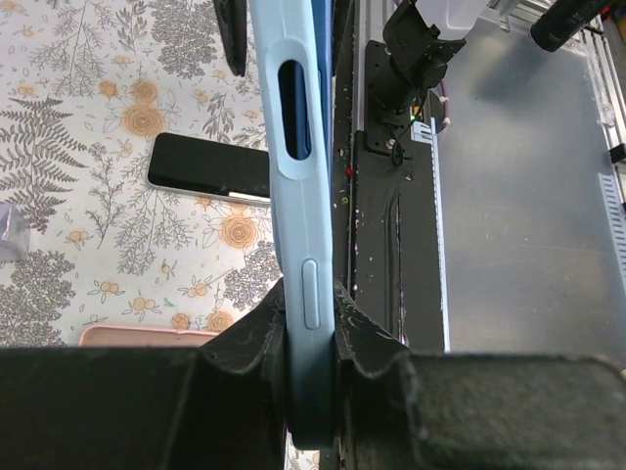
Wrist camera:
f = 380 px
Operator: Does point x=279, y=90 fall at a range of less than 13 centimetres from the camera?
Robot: Yes.
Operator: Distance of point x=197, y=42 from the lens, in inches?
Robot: 20 inches.
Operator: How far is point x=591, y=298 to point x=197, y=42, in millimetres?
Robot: 672 millimetres.
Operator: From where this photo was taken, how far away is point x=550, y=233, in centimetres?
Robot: 58 centimetres.
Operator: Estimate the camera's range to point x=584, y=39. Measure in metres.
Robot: 0.80 metres.
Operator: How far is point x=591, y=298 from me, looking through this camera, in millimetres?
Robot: 566 millimetres.
